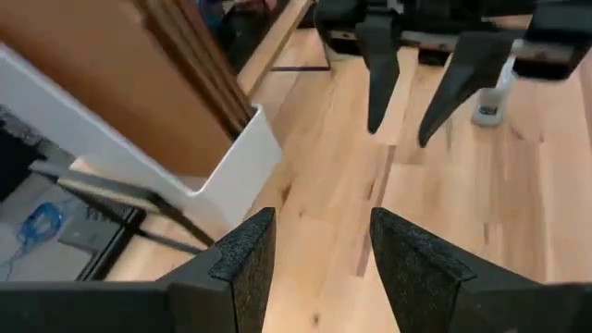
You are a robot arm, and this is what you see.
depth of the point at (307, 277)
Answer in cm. 36 cm
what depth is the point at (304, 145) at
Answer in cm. 48 cm
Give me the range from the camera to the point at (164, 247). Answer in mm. 442 mm
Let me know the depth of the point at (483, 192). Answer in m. 0.36 m
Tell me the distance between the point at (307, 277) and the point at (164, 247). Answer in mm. 226 mm
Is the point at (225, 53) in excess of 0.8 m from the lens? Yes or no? no
